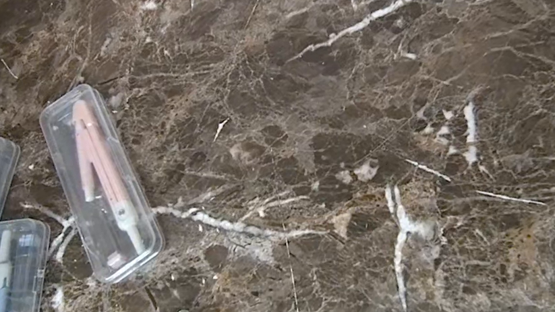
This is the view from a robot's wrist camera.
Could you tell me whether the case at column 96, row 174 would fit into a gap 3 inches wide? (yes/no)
Yes
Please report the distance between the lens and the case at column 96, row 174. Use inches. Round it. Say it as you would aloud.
Thirteen inches
